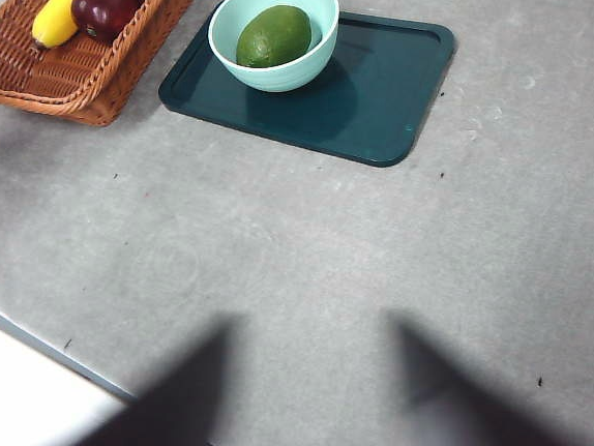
what's the real distance the wicker basket at pixel (71, 63) to the teal bowl at pixel (287, 76)
About 10.9in

Along the viewing direction, how far away is the spot at pixel (240, 203)?
About 16.0in

Can you estimate how far the dark tray at pixel (387, 80) is from the spot at pixel (240, 203)?
About 7.0in

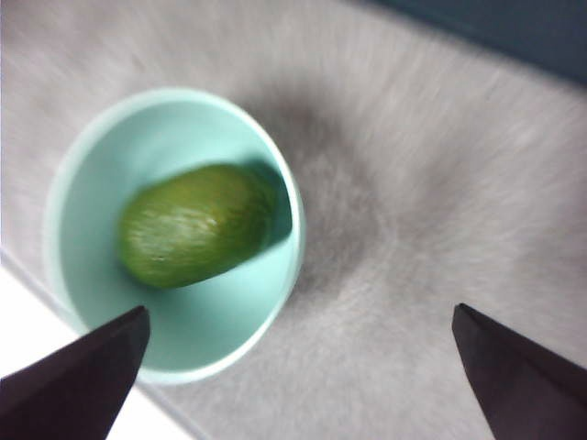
what's the real distance the avocado at pixel (198, 225) to the bowl at pixel (156, 137)
About 2.4in

Along the viewing direction, how far away is the avocado at pixel (198, 225)?
About 6.9in

Can you estimate how far the spot at pixel (471, 278) is from the spot at pixel (533, 34)?
About 4.4in

